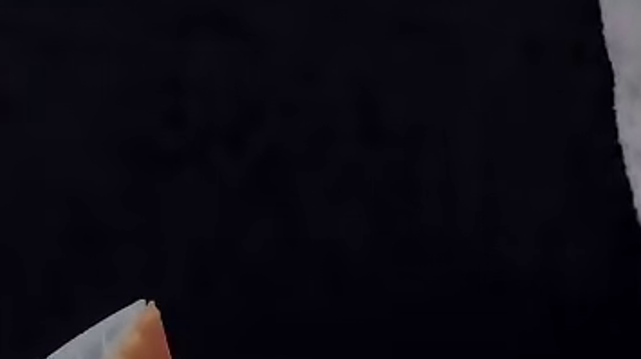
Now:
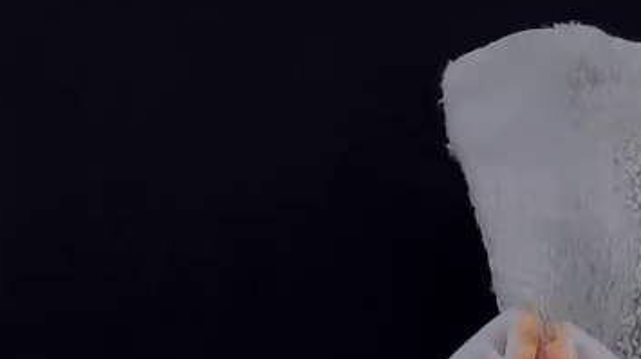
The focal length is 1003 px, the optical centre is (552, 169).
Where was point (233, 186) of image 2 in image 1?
[378, 172]
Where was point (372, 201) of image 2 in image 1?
[568, 215]
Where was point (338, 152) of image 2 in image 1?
[527, 141]
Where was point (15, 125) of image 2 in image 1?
[92, 56]
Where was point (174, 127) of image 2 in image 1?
[304, 81]
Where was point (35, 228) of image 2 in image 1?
[102, 196]
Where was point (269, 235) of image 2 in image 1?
[421, 246]
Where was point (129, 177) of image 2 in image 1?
[235, 143]
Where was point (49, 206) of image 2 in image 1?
[124, 169]
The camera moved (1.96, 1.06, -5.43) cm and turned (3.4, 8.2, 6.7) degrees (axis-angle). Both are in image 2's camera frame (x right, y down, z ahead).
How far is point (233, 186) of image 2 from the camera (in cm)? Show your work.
In image 1: (378, 172)
Lens distortion: too large to triangulate
Estimated depth ≈ 20.7 cm
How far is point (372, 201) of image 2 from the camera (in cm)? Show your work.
In image 1: (568, 215)
Lens distortion: small
With the camera's turn undone = (568, 215) rotated by (-3.4, -8.2, -6.7) degrees = (433, 282)
Parallax in y = 282 − 201 = 81 px
Pixels from centre = 282 − 169 = 113 px
Depth = (focal length × move down − pixels from centre × move ahead) / parallax = (1003 × 1.06 − 113 × (-5.43)) / 81 = (1063.18 − (-613.59)) / 81 = 1676.77 / 81 = 20.7 cm
